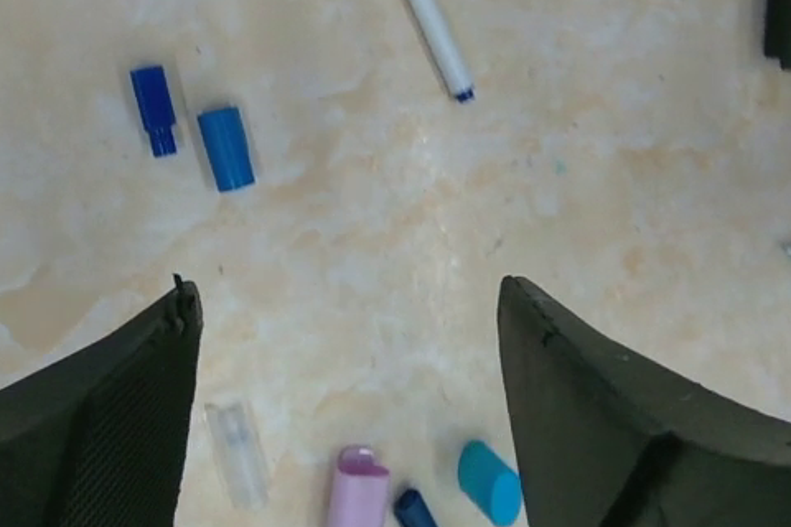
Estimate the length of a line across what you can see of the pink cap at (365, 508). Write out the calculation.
Physical size ~ 2.4 cm
Edges: (329, 502), (386, 512)
Size in pixels = sqrt((386 - 329)**2 + (512 - 502)**2) = 58 px
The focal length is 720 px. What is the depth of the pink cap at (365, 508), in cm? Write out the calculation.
Depth = focal length * physical size / size in pixels = 720 * 2.4 / 58 = 29.8 cm
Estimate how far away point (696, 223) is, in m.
0.35
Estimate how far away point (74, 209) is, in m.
0.27
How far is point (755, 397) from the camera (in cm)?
36.5
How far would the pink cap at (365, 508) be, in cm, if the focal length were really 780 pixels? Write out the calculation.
Depth = focal length * physical size / size in pixels = 780 * 2.4 / 58 = 32.3 cm
